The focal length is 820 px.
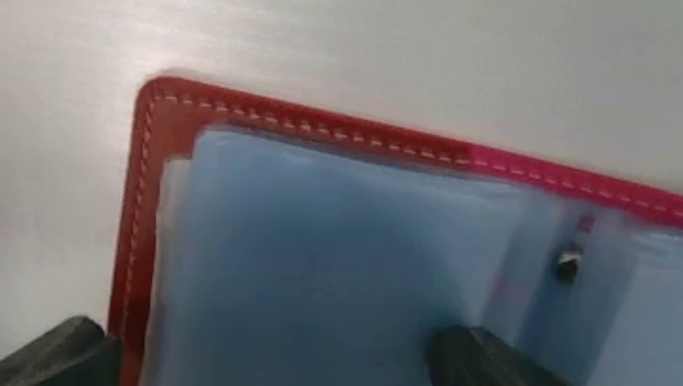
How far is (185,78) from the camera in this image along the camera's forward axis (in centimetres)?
14.7

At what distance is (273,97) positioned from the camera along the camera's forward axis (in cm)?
14.6

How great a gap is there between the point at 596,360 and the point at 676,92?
1.89 inches

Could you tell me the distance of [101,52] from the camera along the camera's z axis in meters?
0.148

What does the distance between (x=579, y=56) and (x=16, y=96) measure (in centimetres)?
10.1

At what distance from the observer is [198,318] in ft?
0.515

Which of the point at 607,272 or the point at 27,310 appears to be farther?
the point at 27,310

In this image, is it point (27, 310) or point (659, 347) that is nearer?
point (659, 347)

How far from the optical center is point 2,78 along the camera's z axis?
0.152 m

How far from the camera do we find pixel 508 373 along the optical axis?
111mm

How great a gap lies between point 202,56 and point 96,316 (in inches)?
2.32

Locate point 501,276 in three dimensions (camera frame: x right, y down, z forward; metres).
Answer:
(0.028, 0.015, 0.146)

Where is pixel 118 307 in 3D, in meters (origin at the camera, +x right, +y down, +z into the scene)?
(-0.045, 0.023, 0.163)

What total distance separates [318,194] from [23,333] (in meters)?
0.073

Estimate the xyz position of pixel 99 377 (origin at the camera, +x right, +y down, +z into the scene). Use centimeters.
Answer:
(-4.1, 3.1, 13.5)

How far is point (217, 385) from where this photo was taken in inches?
6.32

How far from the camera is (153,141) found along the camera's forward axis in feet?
0.498

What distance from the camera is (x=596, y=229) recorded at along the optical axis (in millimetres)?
142

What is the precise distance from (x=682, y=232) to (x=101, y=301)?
10.9 cm

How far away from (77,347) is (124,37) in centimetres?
5.7
